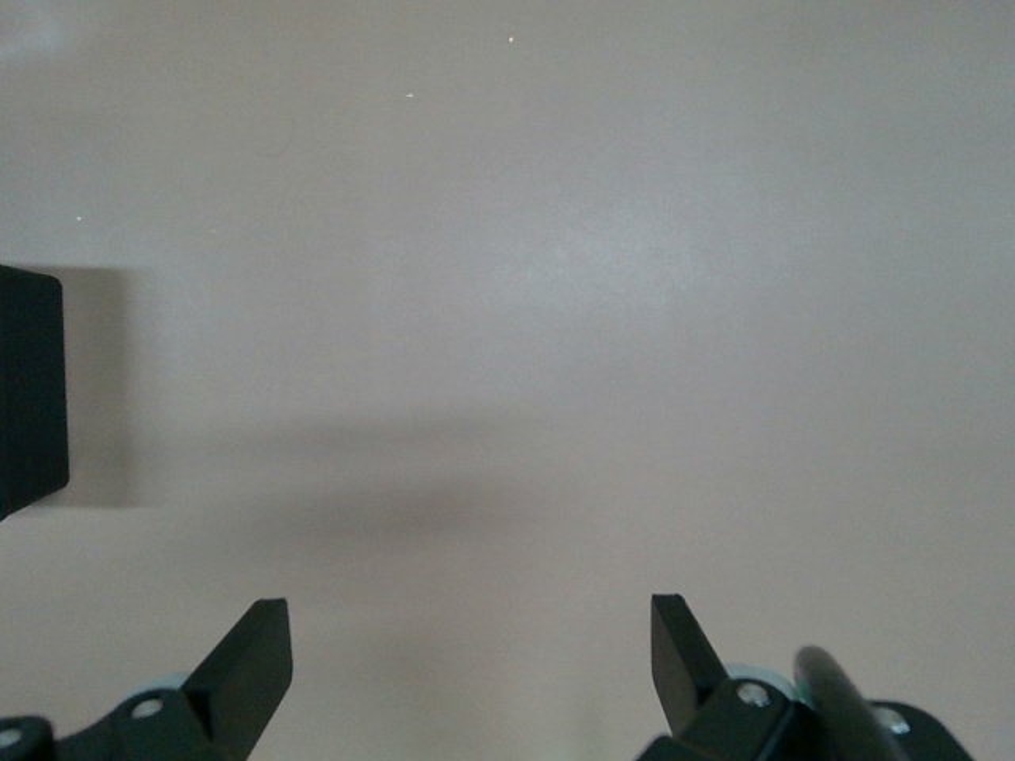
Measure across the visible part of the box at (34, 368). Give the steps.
Physical span ≈ 21.5 cm
Edges: (34, 273), (34, 501)
Apparent span = 501 − 273 = 228 px
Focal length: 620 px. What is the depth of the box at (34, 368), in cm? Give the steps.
Depth = focal length × physical span ÷ apparent span = 620 × 21.5 ÷ 228 = 58.5 cm
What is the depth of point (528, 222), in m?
0.619
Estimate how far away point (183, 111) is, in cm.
60.9
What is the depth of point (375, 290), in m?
0.626
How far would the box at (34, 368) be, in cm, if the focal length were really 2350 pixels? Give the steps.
Depth = focal length × physical span ÷ apparent span = 2350 × 21.5 ÷ 228 = 221.6 cm
